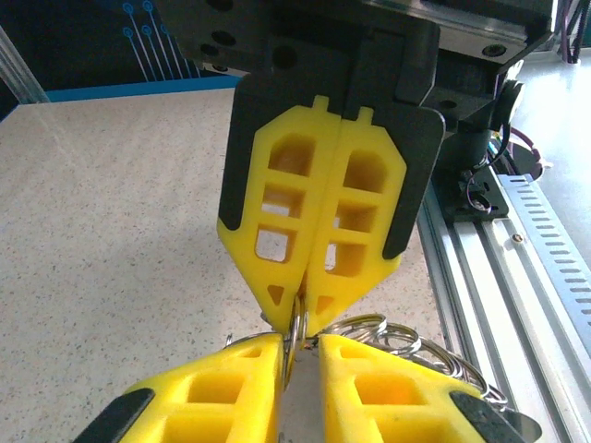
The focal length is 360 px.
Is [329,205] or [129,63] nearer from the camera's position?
[329,205]

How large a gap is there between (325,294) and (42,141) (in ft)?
2.251

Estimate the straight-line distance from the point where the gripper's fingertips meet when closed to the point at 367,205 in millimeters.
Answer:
42

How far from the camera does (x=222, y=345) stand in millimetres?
331

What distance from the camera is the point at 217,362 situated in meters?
0.074

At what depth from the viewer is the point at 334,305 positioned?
0.329 ft

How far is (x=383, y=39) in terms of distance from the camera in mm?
84

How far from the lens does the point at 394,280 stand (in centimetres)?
35.9

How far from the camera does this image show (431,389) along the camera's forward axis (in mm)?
64

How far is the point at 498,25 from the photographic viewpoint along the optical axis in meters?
0.093

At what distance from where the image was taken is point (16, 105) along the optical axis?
28.82 inches

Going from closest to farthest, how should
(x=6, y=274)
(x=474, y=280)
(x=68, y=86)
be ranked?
(x=474, y=280)
(x=6, y=274)
(x=68, y=86)

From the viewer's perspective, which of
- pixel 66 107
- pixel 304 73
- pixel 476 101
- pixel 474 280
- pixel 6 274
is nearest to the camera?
pixel 304 73

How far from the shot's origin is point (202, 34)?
0.098 metres

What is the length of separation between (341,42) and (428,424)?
0.274ft

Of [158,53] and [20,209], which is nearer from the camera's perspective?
[20,209]

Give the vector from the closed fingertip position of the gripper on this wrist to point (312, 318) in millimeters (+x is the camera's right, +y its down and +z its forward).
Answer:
(4, -7, 7)

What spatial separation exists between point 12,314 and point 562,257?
57.0cm

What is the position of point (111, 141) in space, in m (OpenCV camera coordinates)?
(-0.299, -0.129, 0.580)

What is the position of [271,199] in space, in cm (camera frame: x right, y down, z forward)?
(-0.6, -0.6, 9.9)

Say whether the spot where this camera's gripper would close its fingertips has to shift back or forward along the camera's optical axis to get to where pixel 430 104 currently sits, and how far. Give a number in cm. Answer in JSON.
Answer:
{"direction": "forward", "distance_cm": 2.9}

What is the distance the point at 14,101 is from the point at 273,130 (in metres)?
0.882

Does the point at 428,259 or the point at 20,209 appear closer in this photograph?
the point at 428,259

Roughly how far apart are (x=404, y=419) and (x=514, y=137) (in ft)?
1.715

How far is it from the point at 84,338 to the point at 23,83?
63.7cm

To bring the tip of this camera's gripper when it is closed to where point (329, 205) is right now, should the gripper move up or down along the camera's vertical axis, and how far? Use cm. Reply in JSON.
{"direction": "up", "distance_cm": 3.8}

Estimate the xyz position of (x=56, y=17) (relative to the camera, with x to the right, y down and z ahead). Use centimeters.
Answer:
(-43.4, -36.9, 64.7)
